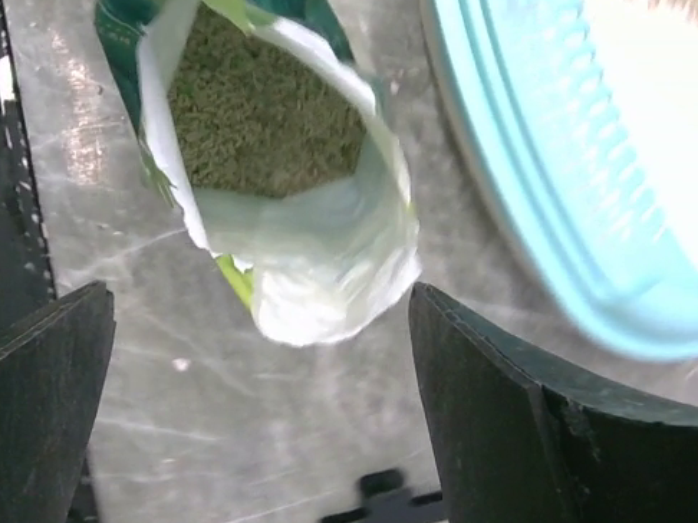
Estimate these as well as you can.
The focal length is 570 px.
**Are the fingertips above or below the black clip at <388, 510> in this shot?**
Above.

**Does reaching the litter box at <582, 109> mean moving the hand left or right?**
Right.

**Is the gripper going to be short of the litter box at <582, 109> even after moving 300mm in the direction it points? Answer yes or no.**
No.

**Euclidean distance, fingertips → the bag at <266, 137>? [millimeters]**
178mm.

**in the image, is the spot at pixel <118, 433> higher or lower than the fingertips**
Lower.

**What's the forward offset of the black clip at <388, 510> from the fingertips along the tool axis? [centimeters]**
1.8cm.

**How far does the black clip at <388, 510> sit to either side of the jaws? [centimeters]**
Right 8.1cm.

